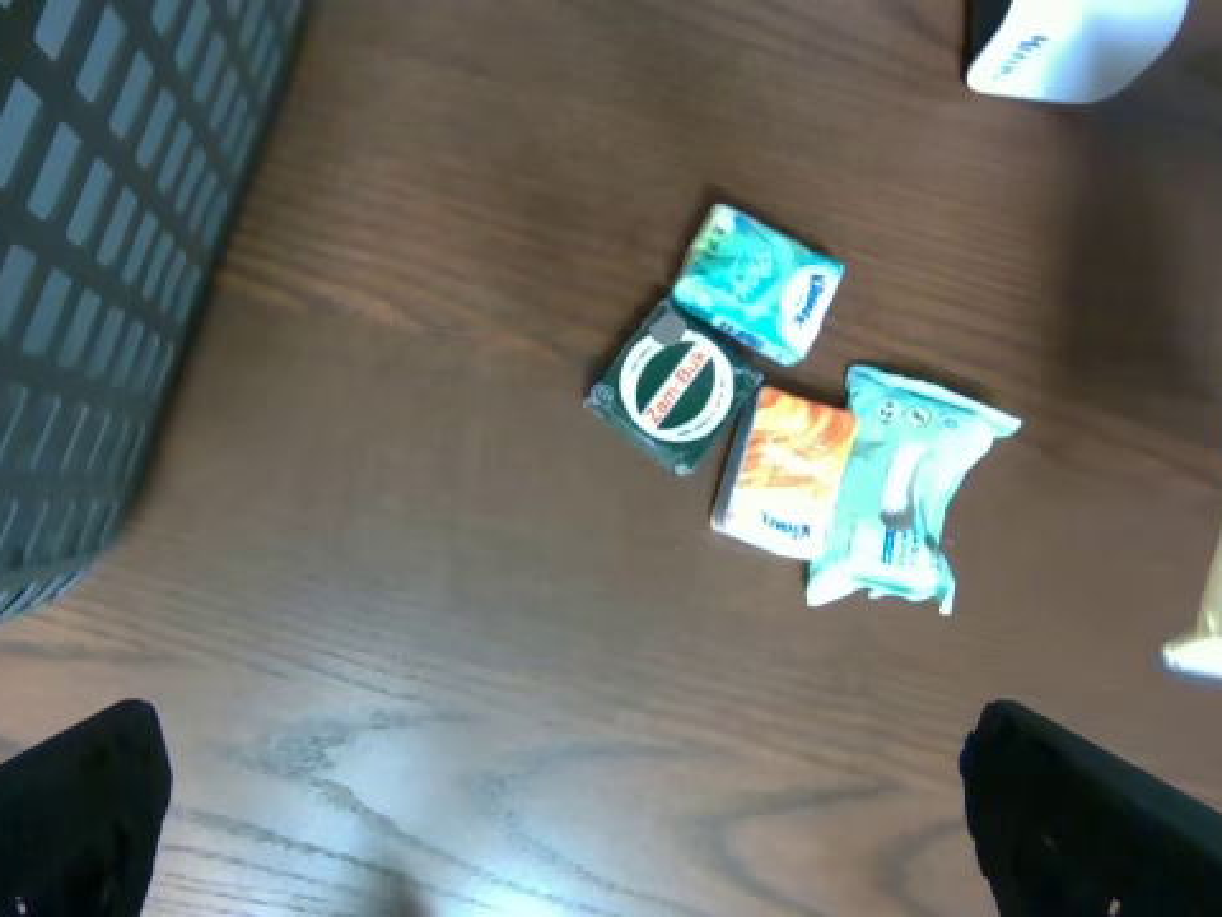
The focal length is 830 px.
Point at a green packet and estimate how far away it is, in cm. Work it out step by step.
Location: (673, 390)
Edges: (633, 442), (714, 338)
Apparent size = sqrt((714 - 633)**2 + (442 - 338)**2) = 132 px
Real size ~ 6.5 cm
Distance from the camera = focal length * real size / apparent size = 830 * 6.5 / 132 = 40.9 cm
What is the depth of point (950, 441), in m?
0.408
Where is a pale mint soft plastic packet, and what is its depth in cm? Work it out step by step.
Location: (927, 431)
Edges: (896, 595), (937, 385)
Apparent size = sqrt((937 - 896)**2 + (595 - 385)**2) = 214 px
Real size ~ 10.7 cm
Distance from the camera = focal length * real size / apparent size = 830 * 10.7 / 214 = 41.5 cm
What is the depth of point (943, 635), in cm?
42.9
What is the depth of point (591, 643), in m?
0.415
